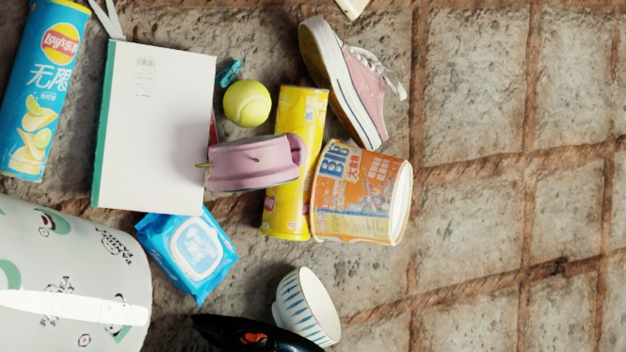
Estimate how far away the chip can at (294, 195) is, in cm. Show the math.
Edge pixels: (304, 87), (284, 239)
Real size parallel to the image plane ≈ 21.6 cm
Apparent size = √((304 - 284)² + (239 - 87)²) = 153 px
Focal length ≈ 860 px
Distance from the camera = focal length × real size / apparent size = 860 × 21.6 / 153 = 121.4 cm
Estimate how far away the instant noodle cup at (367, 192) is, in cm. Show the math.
Edge pixels: (351, 144), (351, 242)
Real size parallel to the image plane ≈ 13.9 cm
Apparent size = 242 - 144 = 98 px
Distance from the camera = focal length × real size / apparent size = 860 × 13.9 / 98 = 122.0 cm
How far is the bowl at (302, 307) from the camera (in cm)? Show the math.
Edge pixels: (306, 266), (306, 339)
Real size parallel to the image plane ≈ 10.3 cm
Apparent size = 339 - 266 = 73 px
Distance from the camera = focal length × real size / apparent size = 860 × 10.3 / 73 = 121.3 cm
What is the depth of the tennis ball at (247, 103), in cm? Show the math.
Edge pixels: (222, 103), (272, 103)
Real size parallel to the image plane ≈ 6.7 cm
Apparent size = 272 - 222 = 50 px
Distance from the camera = focal length × real size / apparent size = 860 × 6.7 / 50 = 115.2 cm
